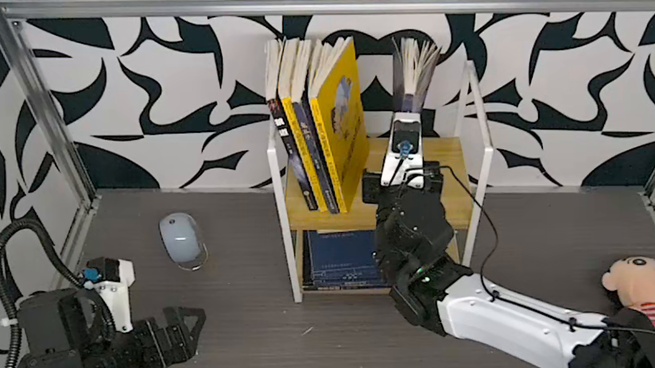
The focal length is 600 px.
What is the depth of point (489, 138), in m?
0.81
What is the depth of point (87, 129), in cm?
115.7
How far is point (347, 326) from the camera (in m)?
1.03
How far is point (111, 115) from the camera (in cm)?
115.3
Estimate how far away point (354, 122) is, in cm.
92.4
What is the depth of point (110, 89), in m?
1.10
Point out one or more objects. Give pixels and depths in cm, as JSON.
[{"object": "dark purple portrait book", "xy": [302, 105], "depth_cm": 77.4}, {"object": "black barcode book on shelf", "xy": [279, 110], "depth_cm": 78.2}]
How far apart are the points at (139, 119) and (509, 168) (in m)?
0.74
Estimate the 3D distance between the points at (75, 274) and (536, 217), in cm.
93.3
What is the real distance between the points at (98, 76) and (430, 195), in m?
0.72
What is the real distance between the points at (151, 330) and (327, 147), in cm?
33.3
